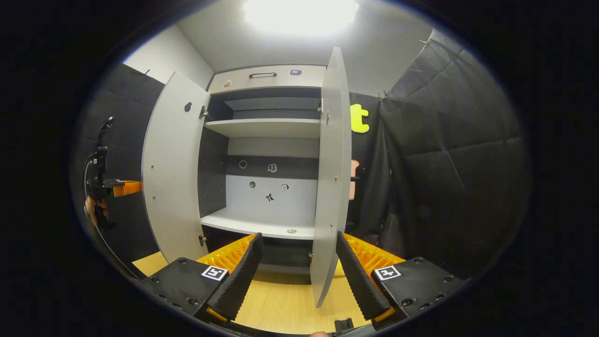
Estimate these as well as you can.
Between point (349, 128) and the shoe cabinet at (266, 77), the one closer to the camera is point (349, 128).
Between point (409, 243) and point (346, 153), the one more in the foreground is point (346, 153).
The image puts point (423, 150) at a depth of 58.1 centimeters.
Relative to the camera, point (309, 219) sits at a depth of 78.3 centimeters.
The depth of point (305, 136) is 73.3 centimeters.
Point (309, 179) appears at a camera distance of 78.7 centimeters.
